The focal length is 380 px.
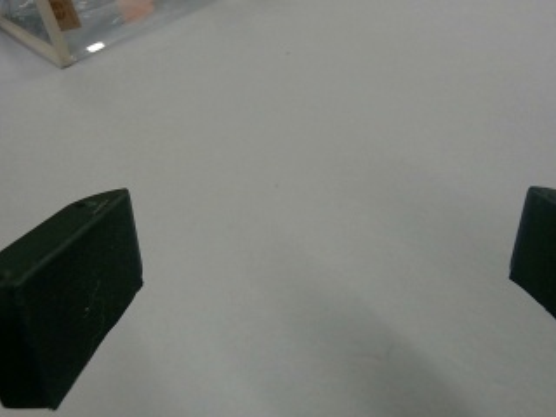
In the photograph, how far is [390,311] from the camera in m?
0.148

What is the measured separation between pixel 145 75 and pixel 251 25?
10.8 centimetres

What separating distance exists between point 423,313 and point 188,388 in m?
0.094

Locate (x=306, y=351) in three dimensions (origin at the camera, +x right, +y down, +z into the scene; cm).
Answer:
(1.1, 5.5, 14.3)

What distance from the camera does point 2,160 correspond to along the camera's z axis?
10.26 inches

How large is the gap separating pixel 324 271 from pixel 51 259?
119mm

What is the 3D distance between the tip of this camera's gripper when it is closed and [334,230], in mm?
69

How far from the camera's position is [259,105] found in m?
0.258

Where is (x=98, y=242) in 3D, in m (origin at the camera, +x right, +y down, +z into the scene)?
(-0.035, 0.007, 0.075)

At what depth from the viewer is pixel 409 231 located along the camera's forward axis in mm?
171

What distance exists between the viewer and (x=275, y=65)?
291 millimetres

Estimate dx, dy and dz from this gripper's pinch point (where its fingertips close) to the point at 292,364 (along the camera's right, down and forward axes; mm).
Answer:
(-9, 52, 29)

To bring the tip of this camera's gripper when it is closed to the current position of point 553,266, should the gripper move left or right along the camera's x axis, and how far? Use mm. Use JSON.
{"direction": "right", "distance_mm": 43}

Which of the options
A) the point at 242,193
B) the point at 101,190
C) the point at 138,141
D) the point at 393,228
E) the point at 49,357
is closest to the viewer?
the point at 49,357

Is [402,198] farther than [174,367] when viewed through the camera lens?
Yes

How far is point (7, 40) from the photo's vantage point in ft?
1.338

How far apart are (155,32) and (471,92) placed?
0.954ft

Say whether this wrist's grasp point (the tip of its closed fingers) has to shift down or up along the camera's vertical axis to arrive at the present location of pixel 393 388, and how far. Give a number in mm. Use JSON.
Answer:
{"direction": "down", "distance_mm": 56}

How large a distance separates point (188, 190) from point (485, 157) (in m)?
0.162

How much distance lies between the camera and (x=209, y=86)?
0.934 ft

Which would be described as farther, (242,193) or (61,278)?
(242,193)

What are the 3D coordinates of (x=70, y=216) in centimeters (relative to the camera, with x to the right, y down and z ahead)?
(-4.1, 0.2, 7.6)

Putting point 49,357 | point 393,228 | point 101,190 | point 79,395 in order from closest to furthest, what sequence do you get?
point 49,357, point 79,395, point 393,228, point 101,190

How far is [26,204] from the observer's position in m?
0.227

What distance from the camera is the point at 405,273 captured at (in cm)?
15.8

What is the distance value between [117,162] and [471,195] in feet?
0.672

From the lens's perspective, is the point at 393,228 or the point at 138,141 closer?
the point at 393,228
